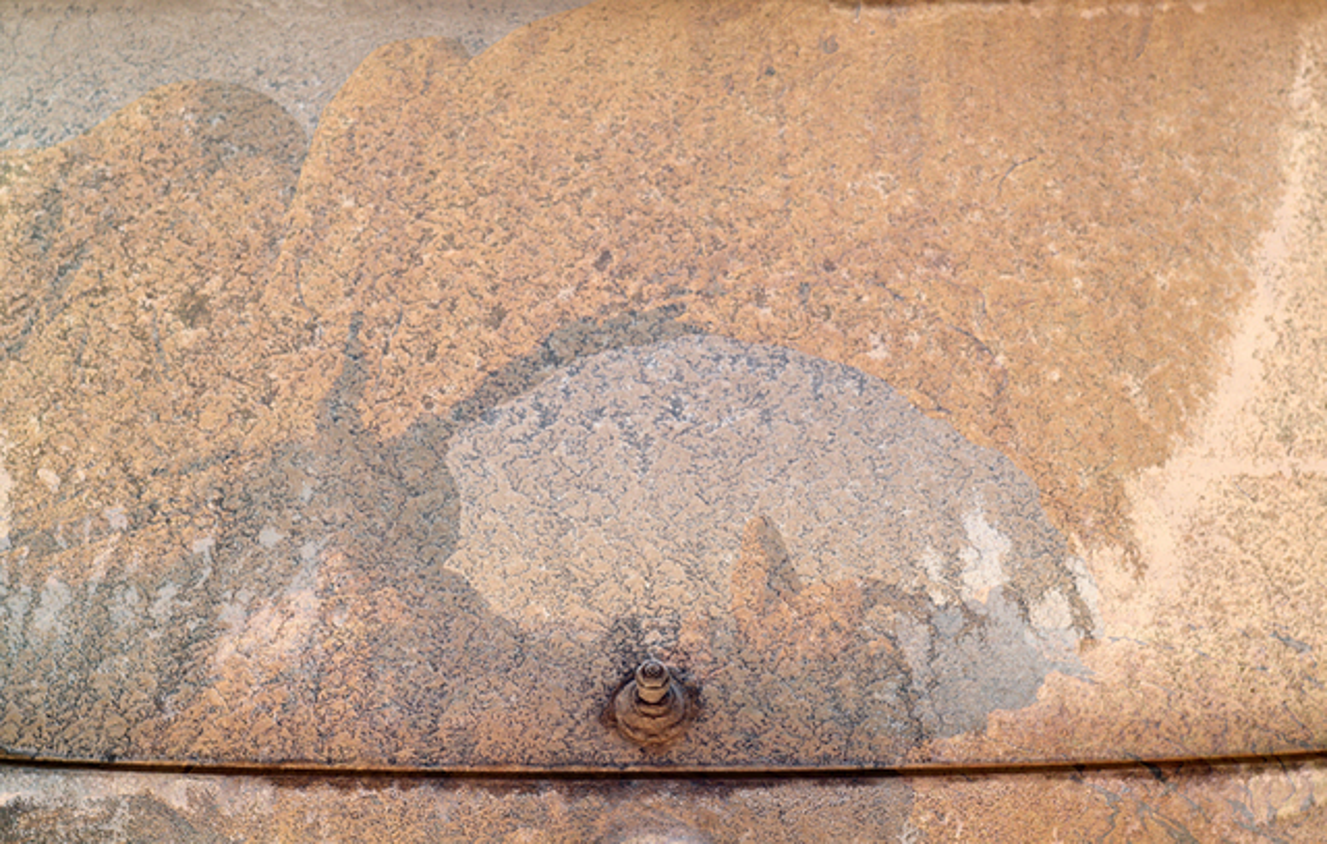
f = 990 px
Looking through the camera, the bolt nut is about 0.414 m away.
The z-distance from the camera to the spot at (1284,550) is 0.465 m.
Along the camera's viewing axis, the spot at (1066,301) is 0.489 m out.
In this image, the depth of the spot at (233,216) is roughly 0.490 m.
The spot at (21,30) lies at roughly 0.525 m from the camera.
